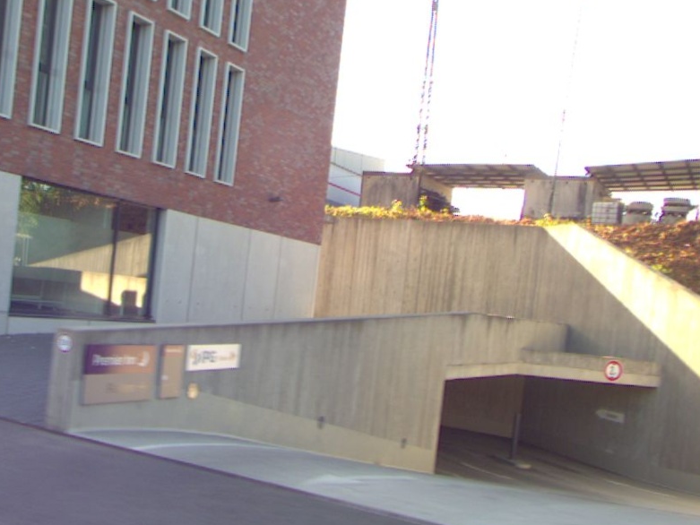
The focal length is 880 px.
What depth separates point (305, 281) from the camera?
91.1ft

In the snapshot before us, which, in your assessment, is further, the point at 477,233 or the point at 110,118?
the point at 477,233

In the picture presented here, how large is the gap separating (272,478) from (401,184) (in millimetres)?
38427

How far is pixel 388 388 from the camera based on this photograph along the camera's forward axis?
1666cm

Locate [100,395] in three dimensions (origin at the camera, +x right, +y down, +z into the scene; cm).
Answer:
(-259, 133, 886)

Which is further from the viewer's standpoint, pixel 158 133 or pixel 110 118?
pixel 158 133

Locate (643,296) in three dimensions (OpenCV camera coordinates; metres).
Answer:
(8.53, 1.04, 28.56)

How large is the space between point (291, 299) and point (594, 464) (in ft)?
35.8

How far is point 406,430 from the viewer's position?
17.7m

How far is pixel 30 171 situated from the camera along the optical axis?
16.5 meters

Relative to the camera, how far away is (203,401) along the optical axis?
10817mm

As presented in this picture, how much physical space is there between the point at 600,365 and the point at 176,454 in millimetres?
20434

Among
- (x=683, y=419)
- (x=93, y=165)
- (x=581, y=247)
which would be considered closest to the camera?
(x=93, y=165)

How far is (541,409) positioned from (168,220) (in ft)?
55.5

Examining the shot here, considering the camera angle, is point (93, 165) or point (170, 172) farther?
point (170, 172)

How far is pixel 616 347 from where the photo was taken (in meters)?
29.3

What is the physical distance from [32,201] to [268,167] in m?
7.16

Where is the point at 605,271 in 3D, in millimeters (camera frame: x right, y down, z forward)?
(7935, 334, 30315)

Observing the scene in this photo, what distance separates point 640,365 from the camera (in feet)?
89.0

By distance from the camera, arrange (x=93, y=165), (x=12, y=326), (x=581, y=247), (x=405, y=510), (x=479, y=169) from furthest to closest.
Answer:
(x=479, y=169) > (x=581, y=247) > (x=93, y=165) > (x=12, y=326) > (x=405, y=510)

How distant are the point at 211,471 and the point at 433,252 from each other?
2811 centimetres

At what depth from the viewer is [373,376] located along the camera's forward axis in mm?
15864

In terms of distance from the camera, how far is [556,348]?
30.0 metres
